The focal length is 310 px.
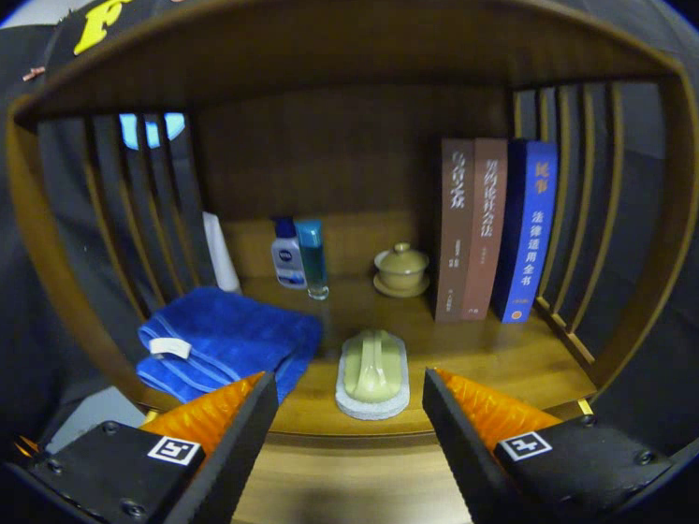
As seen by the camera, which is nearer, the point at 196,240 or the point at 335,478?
the point at 335,478

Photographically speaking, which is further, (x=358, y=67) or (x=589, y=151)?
(x=358, y=67)

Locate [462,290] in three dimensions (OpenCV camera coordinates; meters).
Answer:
(0.141, 0.042, 0.364)

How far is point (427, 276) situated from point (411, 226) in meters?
0.099

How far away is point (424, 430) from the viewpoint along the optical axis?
0.789 ft

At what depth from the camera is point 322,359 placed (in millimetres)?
348

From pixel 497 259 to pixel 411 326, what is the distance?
14.9 centimetres

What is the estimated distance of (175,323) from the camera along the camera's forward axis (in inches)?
12.03

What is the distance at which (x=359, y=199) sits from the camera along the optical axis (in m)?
0.474

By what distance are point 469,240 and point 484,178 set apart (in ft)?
0.275

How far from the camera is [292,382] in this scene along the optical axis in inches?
12.00

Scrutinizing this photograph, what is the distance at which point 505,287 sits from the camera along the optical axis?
1.163 feet

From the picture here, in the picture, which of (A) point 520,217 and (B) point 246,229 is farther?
(B) point 246,229

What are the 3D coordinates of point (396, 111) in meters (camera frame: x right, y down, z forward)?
(0.070, -0.257, 0.404)

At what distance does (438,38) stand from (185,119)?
40.6 centimetres

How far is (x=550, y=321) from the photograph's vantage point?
0.343m

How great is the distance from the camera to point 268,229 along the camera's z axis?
505mm
